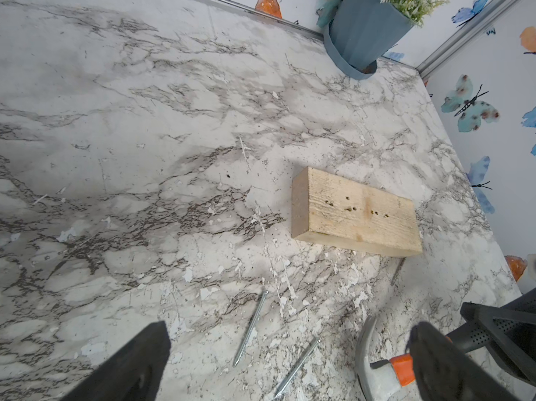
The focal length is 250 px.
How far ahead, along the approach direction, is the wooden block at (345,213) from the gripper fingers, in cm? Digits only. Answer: 20.4
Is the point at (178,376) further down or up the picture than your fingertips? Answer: down
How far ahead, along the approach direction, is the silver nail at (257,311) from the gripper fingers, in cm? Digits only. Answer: 11.3
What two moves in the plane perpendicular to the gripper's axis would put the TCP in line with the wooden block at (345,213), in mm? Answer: right by 77 / down by 75
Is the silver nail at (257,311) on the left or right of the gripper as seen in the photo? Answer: left
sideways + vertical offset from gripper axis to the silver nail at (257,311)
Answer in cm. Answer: left by 2.8 / down by 12.9
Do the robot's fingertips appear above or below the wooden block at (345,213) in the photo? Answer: below
